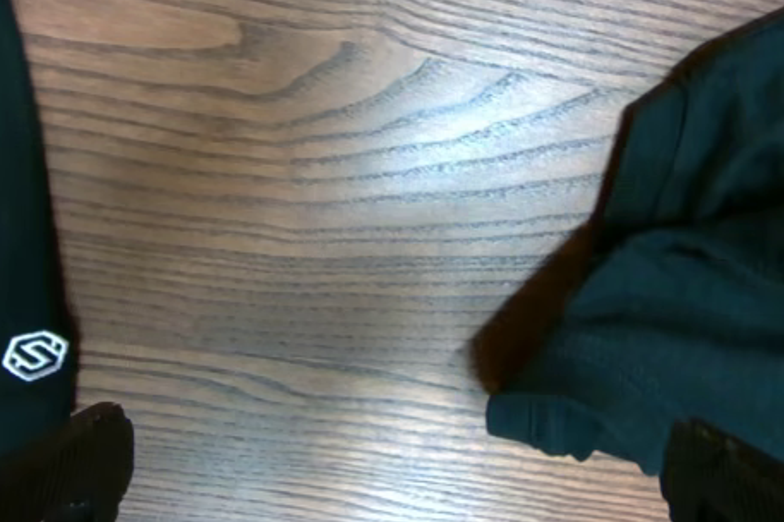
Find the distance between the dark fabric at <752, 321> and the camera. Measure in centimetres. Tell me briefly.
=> Somewhere near 21.5 cm.
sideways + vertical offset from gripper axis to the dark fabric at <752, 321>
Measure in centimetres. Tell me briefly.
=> Move 13.6 cm to the right and 5.2 cm down.
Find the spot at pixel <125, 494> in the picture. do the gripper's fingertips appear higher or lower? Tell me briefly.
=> The gripper's fingertips are higher in the picture.
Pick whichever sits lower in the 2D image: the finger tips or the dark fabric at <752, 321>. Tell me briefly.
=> In the 2D image, the finger tips appear lower than the dark fabric at <752, 321>.
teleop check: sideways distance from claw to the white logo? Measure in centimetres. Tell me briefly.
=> 12.8 cm to the left, approximately.
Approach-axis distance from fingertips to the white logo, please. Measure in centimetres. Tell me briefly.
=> Around 8.5 cm to go.
